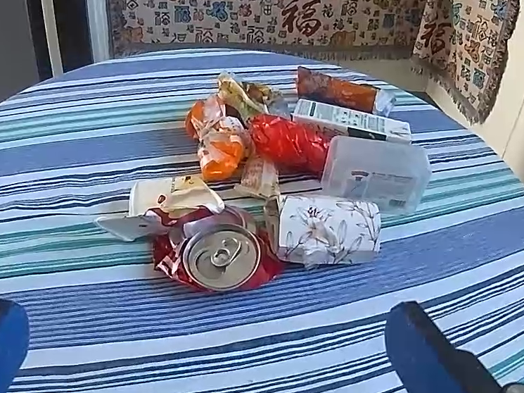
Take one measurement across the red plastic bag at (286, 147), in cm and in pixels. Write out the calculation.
Actual span ≈ 4.0 cm
Opposite edges: (279, 166), (295, 123)
Span in the image = sqrt((295 - 279)^2 + (166 - 123)^2) = 46 px
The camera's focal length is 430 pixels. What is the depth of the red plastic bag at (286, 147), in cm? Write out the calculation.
Depth = focal length * actual span / span in the image = 430 * 4.0 / 46 = 37.4 cm
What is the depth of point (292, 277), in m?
0.300
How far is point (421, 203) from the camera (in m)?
0.368
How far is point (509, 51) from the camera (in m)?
0.864
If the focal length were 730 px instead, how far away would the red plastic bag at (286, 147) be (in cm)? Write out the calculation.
Depth = focal length * actual span / span in the image = 730 * 4.0 / 46 = 63.5 cm
